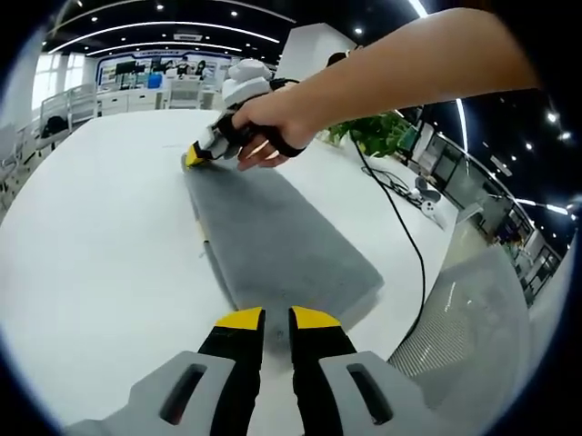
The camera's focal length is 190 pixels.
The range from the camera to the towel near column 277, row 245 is 22.9 cm.
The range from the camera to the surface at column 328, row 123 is 19.4 cm.
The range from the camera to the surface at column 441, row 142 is 442.1 cm.
